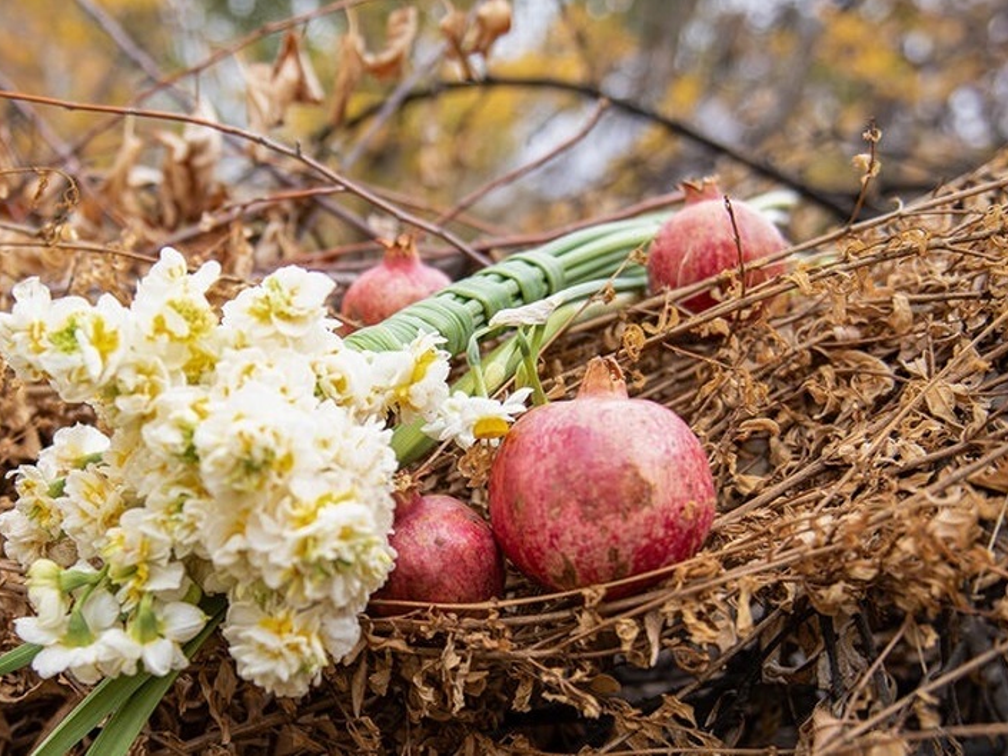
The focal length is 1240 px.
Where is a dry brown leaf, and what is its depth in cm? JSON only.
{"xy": [346, 69], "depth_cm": 53.7}
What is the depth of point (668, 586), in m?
0.307
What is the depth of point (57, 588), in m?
0.290
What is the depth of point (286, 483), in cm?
27.2
